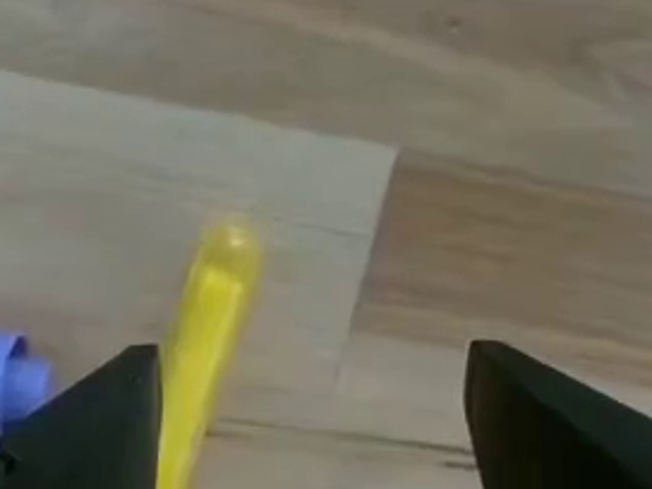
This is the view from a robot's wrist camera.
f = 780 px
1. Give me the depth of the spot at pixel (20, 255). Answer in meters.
0.123
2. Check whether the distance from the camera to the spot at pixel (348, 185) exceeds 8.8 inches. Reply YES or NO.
NO
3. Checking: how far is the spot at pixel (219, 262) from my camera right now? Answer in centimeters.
12.2
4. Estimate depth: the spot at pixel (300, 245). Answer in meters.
0.126
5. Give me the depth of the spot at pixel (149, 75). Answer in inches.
4.5
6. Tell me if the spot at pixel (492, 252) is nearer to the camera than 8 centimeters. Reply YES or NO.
NO
